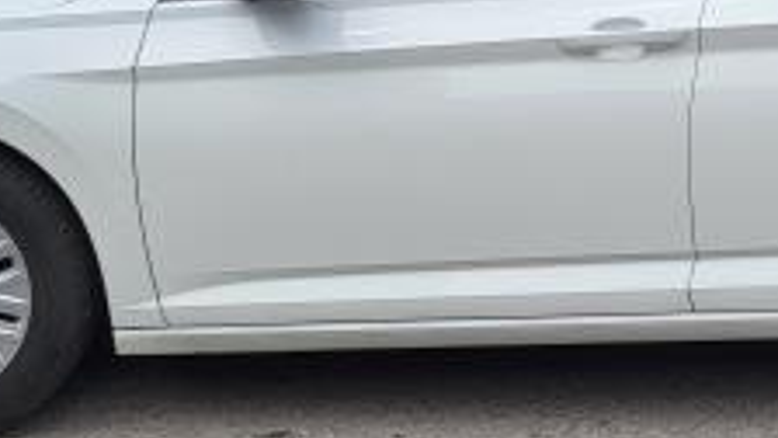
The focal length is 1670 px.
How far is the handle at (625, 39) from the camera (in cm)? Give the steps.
Edges: (559, 40), (691, 36)
Physical size ≈ 26.6 cm
Apparent size = √((691 - 559)² + (40 - 36)²) = 132 px
Depth = focal length × physical size / apparent size = 1670 × 26.6 / 132 = 336.5 cm
